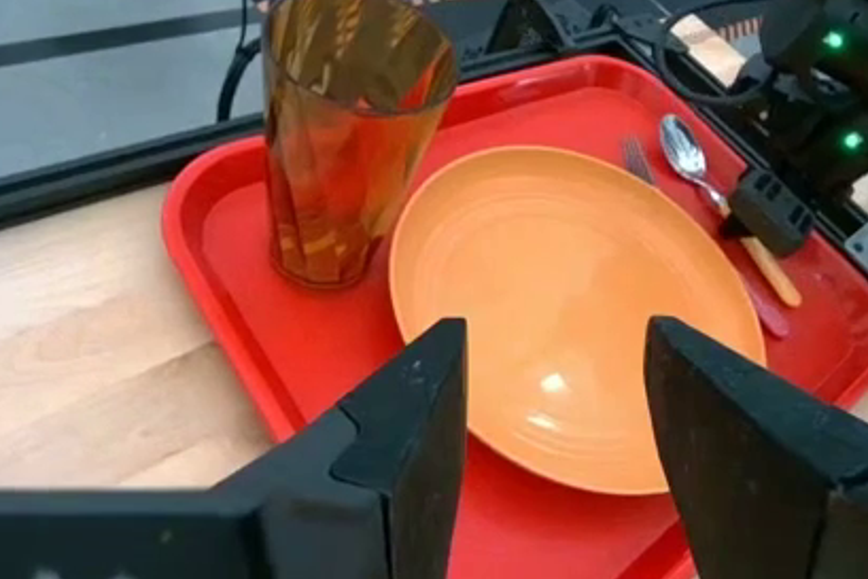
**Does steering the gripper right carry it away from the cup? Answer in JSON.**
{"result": true}

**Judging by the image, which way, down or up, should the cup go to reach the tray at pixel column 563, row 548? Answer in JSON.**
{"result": "down"}

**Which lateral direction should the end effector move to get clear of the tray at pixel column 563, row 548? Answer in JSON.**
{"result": "left"}

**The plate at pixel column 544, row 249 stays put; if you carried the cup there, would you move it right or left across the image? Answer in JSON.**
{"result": "right"}

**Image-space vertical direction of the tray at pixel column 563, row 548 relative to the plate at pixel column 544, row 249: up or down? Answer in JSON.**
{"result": "down"}

